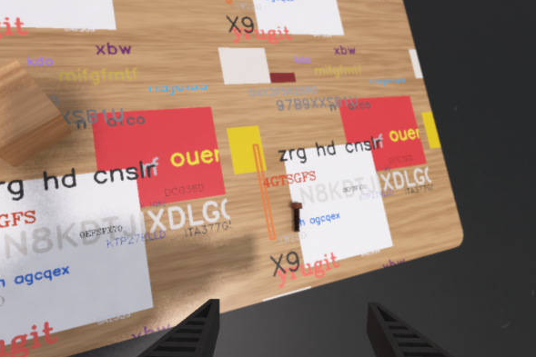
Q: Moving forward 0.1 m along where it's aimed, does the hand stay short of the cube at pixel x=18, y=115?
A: No.
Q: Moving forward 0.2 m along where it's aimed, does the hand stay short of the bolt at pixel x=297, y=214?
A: No.
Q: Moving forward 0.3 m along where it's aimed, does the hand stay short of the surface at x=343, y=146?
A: No.
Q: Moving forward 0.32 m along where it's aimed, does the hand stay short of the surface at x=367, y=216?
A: No.
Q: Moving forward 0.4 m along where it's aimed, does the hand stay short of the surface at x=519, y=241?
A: No.
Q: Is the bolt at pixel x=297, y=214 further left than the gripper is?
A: No.
